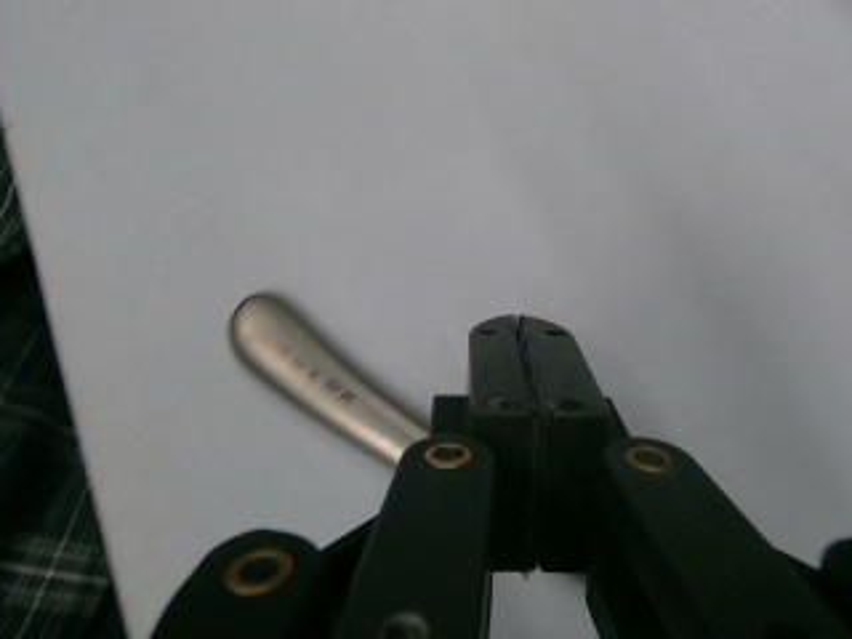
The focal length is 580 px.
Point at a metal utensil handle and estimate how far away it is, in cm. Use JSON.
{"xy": [323, 382], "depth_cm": 13.2}
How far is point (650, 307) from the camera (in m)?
0.135
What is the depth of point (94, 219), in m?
0.158
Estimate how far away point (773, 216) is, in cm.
13.8
